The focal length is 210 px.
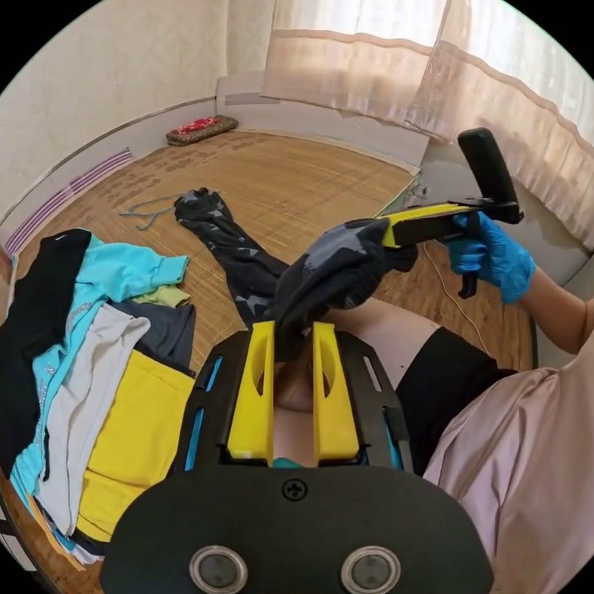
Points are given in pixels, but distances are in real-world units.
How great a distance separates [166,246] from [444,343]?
0.710m

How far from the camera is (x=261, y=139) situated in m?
1.240

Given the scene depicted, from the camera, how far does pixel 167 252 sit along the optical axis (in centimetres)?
52.9

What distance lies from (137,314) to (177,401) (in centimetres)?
22.0

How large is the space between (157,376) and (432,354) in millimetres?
467

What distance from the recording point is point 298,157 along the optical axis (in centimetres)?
99.4

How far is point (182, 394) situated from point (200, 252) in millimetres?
363

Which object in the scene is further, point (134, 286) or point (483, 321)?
point (483, 321)

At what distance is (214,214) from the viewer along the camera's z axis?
598mm

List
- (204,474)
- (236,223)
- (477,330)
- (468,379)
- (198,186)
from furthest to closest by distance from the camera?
(477,330) → (198,186) → (236,223) → (468,379) → (204,474)

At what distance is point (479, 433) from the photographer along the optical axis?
0.528 ft

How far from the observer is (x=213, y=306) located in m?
0.421

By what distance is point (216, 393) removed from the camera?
0.074 m

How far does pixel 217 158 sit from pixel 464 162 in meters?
1.507

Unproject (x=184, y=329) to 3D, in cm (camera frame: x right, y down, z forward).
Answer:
(-22.2, 6.0, 38.3)

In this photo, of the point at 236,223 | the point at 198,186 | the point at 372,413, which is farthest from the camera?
the point at 198,186

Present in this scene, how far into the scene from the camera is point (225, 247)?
0.496 meters

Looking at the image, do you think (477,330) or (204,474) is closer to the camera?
(204,474)

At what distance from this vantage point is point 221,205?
2.167 feet

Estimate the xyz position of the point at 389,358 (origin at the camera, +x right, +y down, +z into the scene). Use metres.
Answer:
(0.158, 0.102, 0.329)

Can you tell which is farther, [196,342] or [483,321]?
[483,321]

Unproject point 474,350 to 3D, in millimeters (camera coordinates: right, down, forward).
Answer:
(322, 86, 296)

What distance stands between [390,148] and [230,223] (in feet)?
3.952
